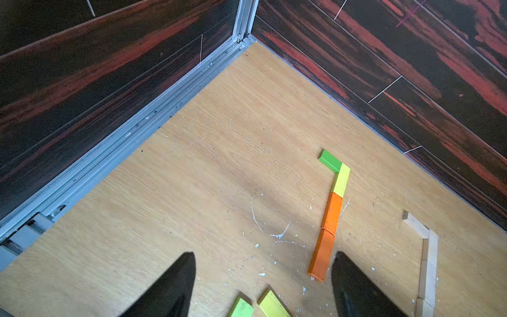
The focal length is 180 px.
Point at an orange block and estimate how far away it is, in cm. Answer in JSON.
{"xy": [319, 263], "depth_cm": 35.4}
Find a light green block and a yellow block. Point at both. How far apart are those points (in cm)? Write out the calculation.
Light green block: pixel (330, 161), depth: about 46.3 cm
Yellow block: pixel (338, 186), depth: about 44.2 cm
Difference across the image: about 6.0 cm
Depth difference = 46.3 - 44.2 = 2.1 cm
Distance = sqrt(difference across the image^2 + depth difference^2) = sqrt(6.0^2 + 2.1^2) = 6.4 cm
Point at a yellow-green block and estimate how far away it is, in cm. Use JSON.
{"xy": [268, 302], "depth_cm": 31.0}
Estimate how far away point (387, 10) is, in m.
0.39
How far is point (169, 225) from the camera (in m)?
0.30
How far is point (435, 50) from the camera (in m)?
0.40
